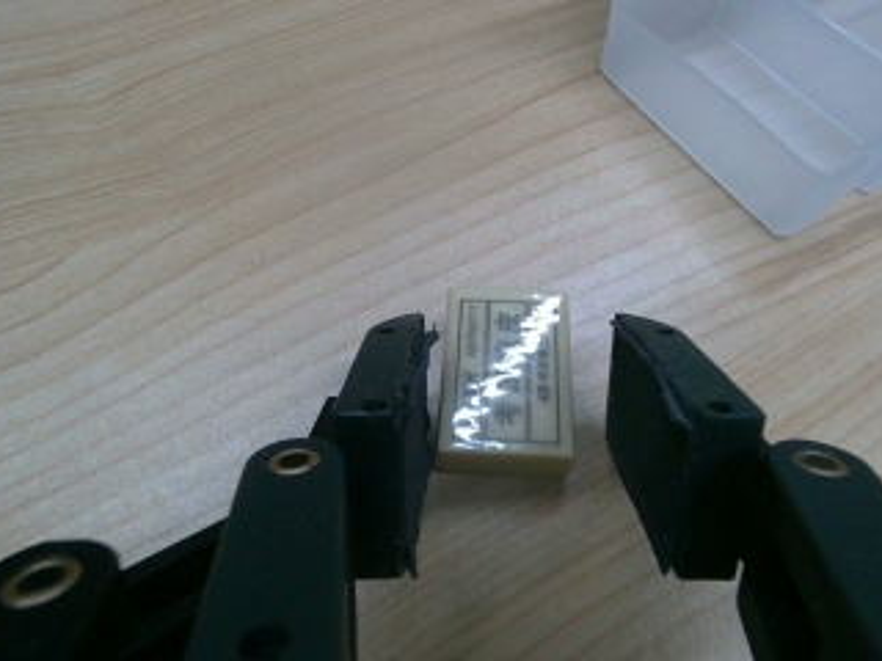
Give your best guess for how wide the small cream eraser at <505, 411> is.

roughly 1.9 centimetres

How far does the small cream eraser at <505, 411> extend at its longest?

roughly 3.1 centimetres

